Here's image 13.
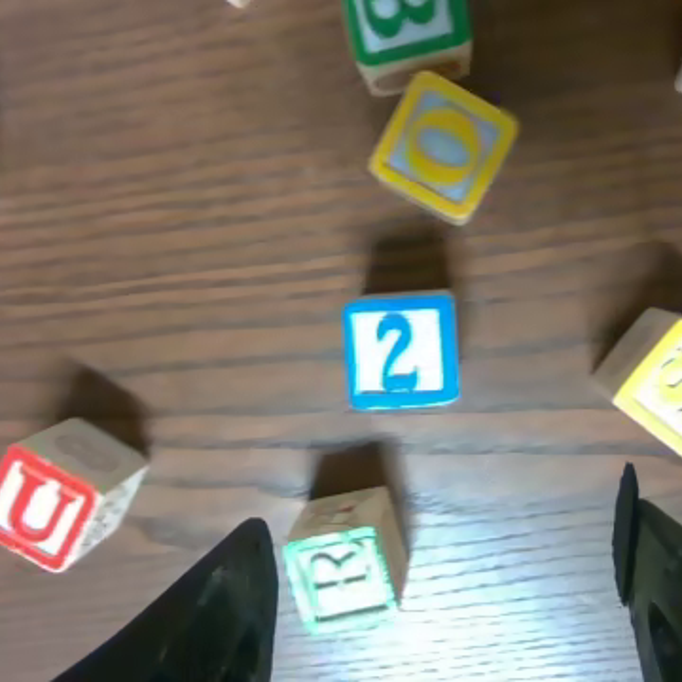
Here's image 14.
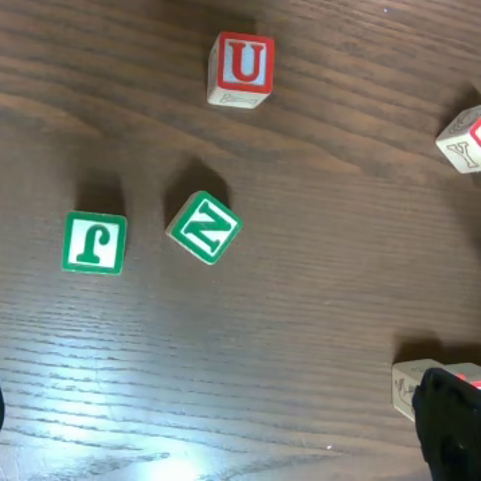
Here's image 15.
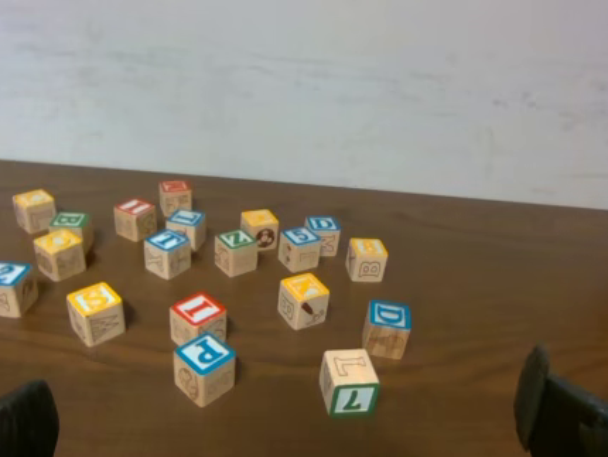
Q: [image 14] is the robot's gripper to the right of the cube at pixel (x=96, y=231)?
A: Yep
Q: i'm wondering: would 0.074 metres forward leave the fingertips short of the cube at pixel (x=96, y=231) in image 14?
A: Yep
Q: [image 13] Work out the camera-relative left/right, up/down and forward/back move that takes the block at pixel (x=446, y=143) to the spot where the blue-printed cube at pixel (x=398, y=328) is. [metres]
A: Left: 0.013 metres, then down: 0.048 metres, then forward: 0.008 metres
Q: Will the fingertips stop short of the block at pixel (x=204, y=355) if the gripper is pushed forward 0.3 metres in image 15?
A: Nope
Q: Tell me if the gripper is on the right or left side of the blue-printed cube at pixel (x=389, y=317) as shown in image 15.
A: Left
